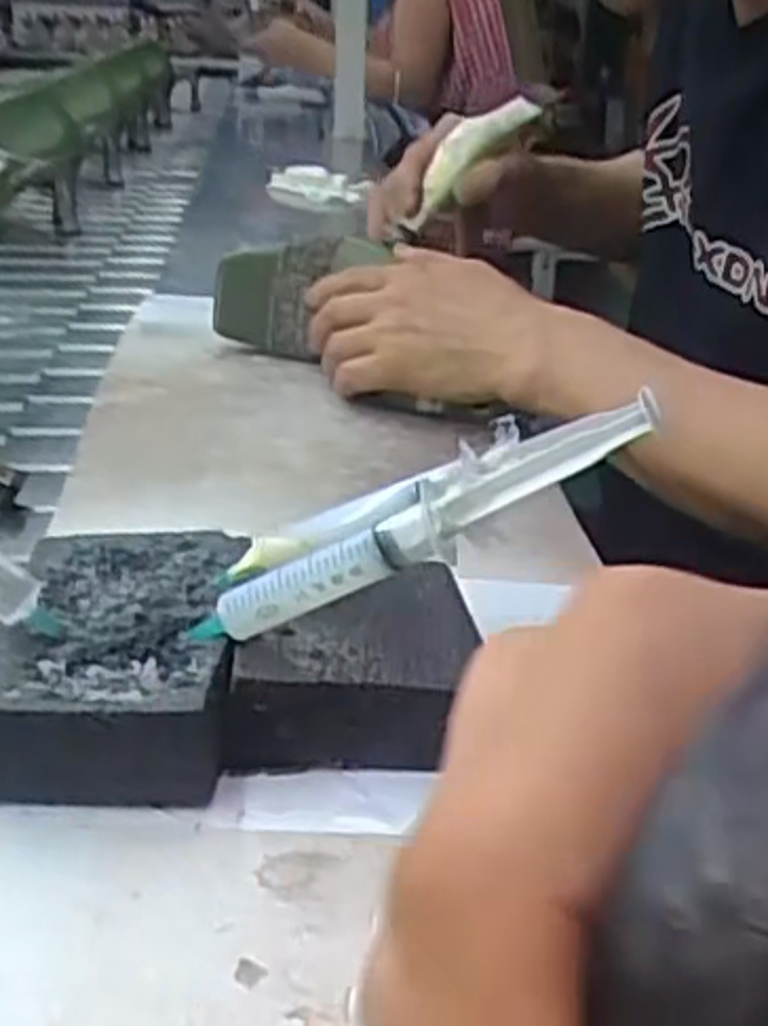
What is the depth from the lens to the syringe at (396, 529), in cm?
37.2
